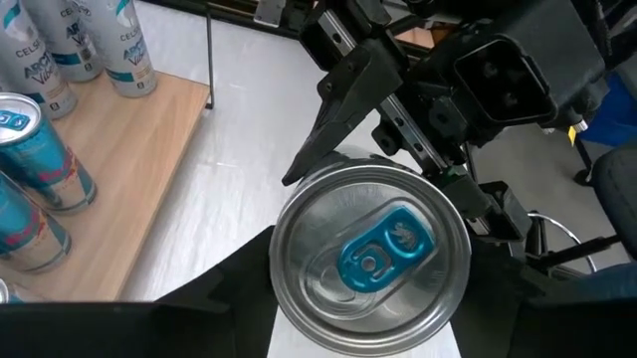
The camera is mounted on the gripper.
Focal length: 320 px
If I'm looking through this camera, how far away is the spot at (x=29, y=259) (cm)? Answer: 28.7 cm, roughly.
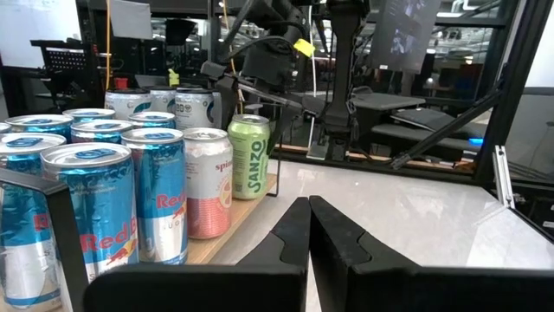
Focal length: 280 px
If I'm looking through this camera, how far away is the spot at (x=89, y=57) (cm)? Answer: 205.0 cm, roughly.
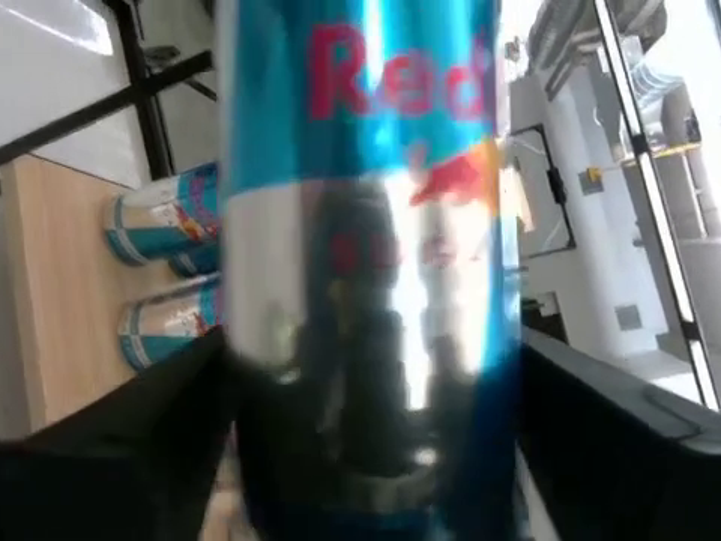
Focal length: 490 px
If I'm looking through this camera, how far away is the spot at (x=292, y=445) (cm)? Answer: 7.8 cm, roughly.
